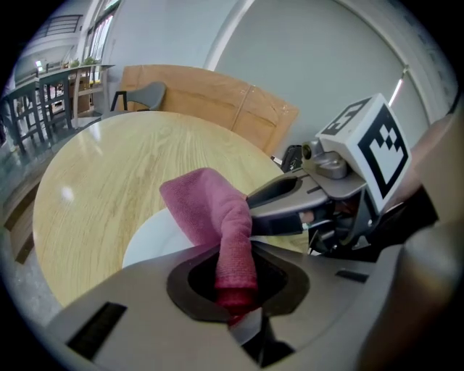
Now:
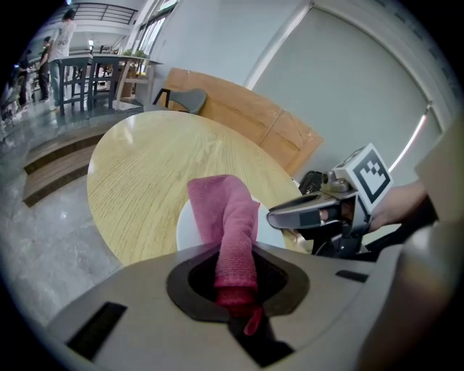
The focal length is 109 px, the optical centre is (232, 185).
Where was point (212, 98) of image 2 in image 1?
[172, 89]
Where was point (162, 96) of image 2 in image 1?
[118, 100]
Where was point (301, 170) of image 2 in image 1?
[280, 147]
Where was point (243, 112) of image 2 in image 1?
[208, 96]
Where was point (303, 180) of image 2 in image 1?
[285, 156]
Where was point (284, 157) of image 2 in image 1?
[261, 136]
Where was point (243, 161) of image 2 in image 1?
[208, 153]
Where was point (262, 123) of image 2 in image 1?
[230, 104]
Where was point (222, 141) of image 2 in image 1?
[180, 134]
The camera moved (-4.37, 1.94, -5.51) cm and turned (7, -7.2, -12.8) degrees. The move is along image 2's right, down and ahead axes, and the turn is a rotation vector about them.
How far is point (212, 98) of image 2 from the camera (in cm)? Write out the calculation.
Match in image 1: (172, 89)
Lens distortion: too large to triangulate
Depth ~ 95.4 cm
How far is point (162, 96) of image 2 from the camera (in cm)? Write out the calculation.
Match in image 1: (118, 100)
Lens distortion: too large to triangulate
Depth ~ 98.1 cm
